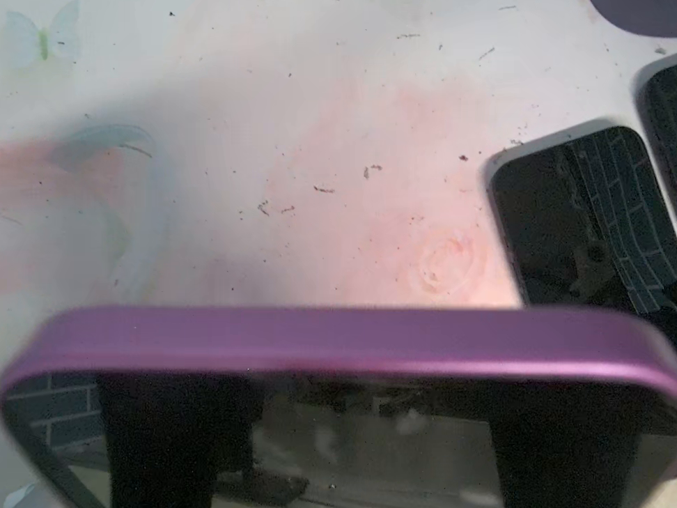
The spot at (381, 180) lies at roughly 0.227 m from the camera.
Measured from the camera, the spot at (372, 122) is 0.233 m away.
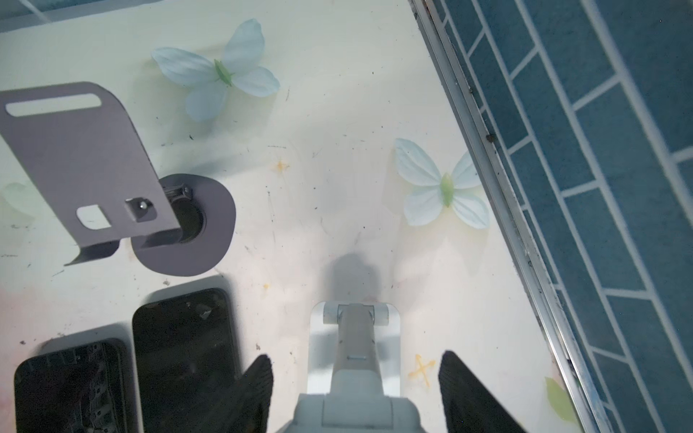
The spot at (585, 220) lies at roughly 0.231 m from the camera.
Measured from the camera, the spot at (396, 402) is 0.084 m away.
